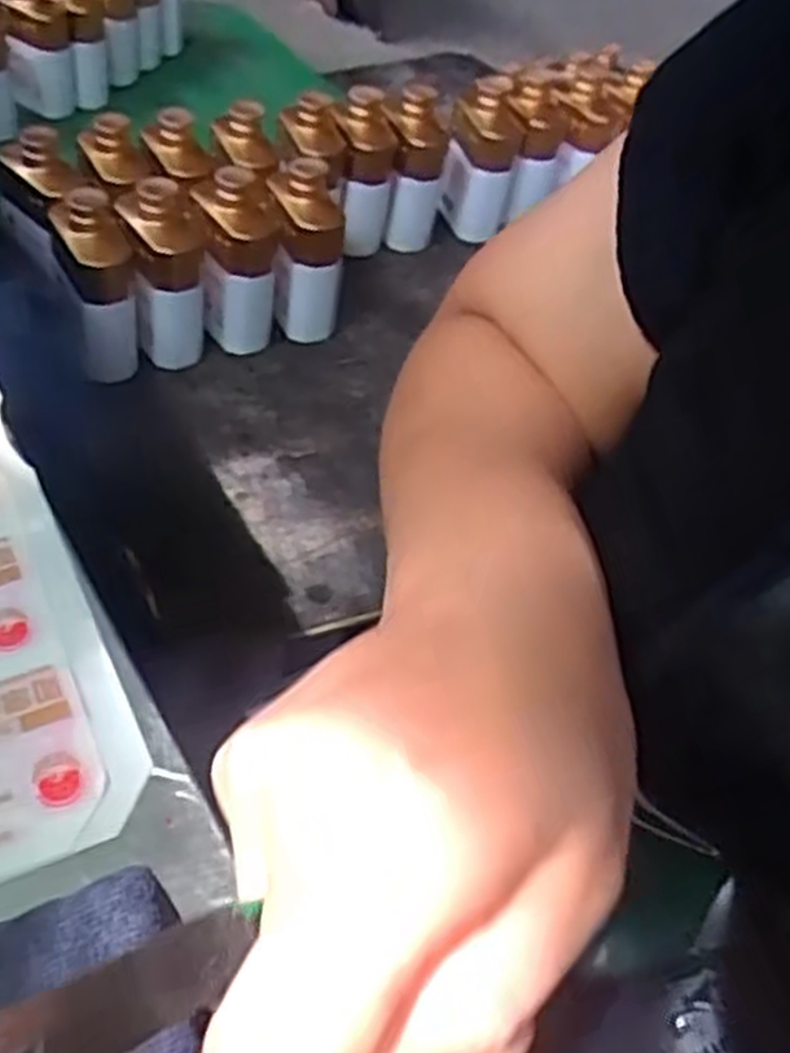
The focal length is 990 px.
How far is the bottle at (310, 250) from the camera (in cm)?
101.7
